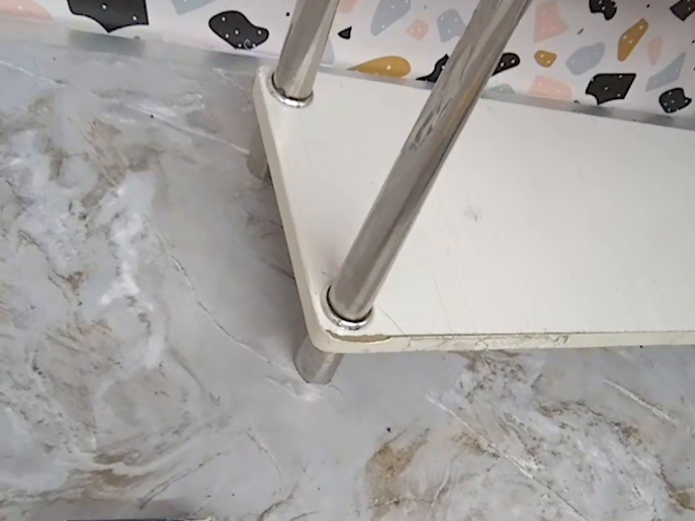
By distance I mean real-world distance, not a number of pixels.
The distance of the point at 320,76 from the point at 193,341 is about 19.0 cm.
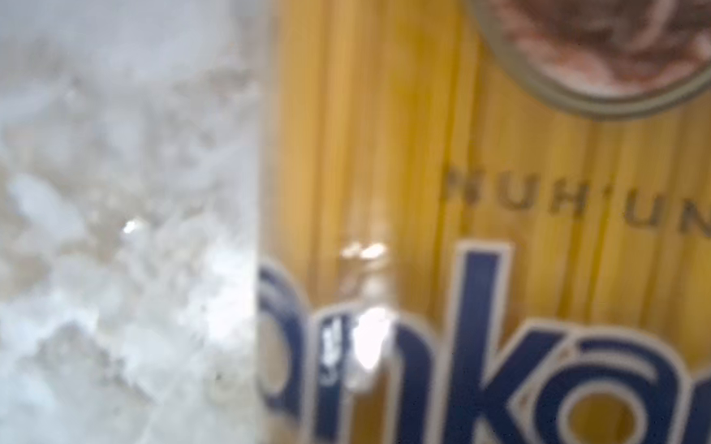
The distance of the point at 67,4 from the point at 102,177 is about 2.4 cm.
